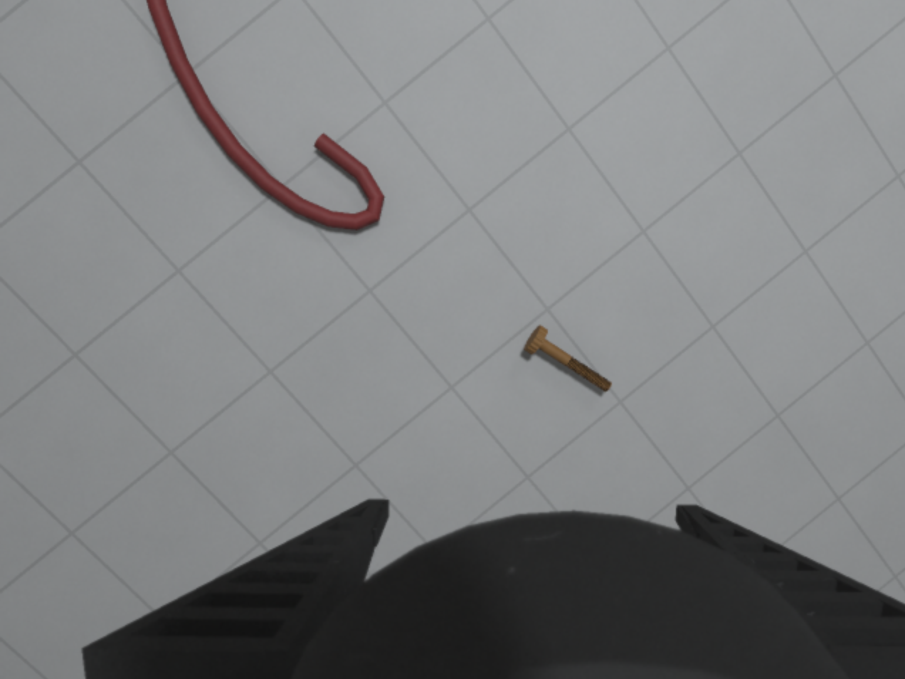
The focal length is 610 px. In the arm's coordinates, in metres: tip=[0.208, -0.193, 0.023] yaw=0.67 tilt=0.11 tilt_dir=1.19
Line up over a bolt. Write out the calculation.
Bolt: at (564, 358)
Going straight down, the gripper lands at: (503, 430)
Gap right in the image ≈ 0.023 m
Gap up in the image ≈ 0.032 m
Image right, in the arm's axes = (cos(yaw), sin(yaw)) = (cos(0.67), sin(0.67)) = (0.784, 0.621)
Image up, in the arm's axes = (-sin(yaw), cos(yaw)) = (-0.621, 0.784)
Move = gap right × image right + gap up × image up = 0.023 × (0.784, 0.621) + 0.032 × (-0.621, 0.784) = (-0.002, 0.039) m
New position = tip + move = (0.208, -0.193) + (-0.002, 0.039) = (0.206, -0.154) m
Length of the move = √((-0.002)² + 0.039²) = 0.039 m
Lined up to begin with (within 0.02 m)? 0.039 ≥ 0.02, so no
